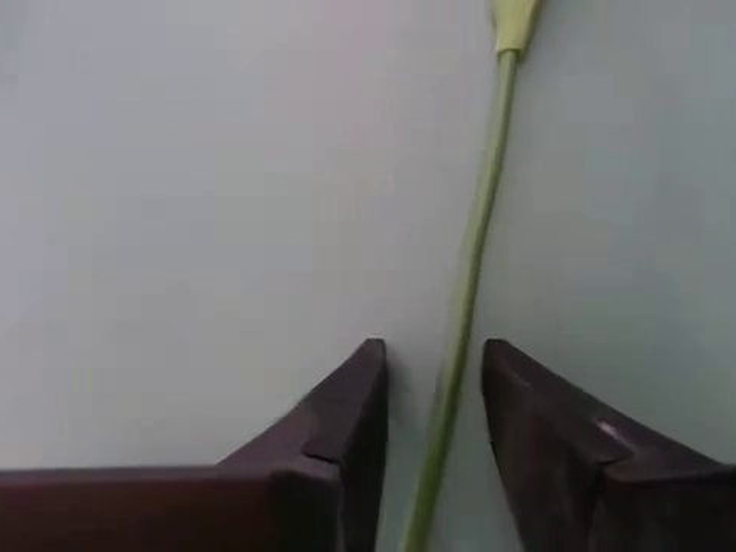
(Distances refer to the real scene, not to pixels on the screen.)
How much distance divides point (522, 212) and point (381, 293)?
3.7cm

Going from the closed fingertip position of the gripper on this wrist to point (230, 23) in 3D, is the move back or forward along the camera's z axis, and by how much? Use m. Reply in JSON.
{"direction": "forward", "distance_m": 0.025}

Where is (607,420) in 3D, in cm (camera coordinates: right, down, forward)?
(3.4, 2.0, 6.7)

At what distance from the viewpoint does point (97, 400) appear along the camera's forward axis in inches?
4.36

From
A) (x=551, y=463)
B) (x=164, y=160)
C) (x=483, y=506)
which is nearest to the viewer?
(x=551, y=463)

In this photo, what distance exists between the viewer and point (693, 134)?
0.371 ft

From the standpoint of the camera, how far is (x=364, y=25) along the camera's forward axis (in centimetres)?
13.0

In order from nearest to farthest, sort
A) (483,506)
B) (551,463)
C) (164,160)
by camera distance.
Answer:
(551,463) < (483,506) < (164,160)

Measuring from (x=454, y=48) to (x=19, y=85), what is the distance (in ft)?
0.38

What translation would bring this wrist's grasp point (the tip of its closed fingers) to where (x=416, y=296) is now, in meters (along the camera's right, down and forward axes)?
(-0.005, -0.016, 0.001)

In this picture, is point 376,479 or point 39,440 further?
point 39,440

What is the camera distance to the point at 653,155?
0.11 metres

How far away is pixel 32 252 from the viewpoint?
0.400 feet

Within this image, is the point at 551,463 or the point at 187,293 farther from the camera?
the point at 187,293

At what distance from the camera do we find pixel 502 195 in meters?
0.11

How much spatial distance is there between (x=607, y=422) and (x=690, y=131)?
3.30 inches

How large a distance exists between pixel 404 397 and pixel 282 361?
0.03m

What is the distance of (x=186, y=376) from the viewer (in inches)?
4.34

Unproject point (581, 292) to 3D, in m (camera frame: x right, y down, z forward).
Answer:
(0.047, 0.004, 0.106)

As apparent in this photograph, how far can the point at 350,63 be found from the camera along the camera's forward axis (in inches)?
5.01

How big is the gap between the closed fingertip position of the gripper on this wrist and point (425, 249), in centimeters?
2.7

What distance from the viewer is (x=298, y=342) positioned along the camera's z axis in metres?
0.11

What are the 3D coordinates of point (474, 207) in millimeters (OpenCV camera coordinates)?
(25, -16, 114)

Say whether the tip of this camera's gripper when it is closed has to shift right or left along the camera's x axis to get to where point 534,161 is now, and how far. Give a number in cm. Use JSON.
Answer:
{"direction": "right", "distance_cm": 2.4}

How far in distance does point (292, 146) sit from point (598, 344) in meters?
0.08

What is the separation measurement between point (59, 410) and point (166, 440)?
1.02 inches

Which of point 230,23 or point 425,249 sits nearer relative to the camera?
point 425,249
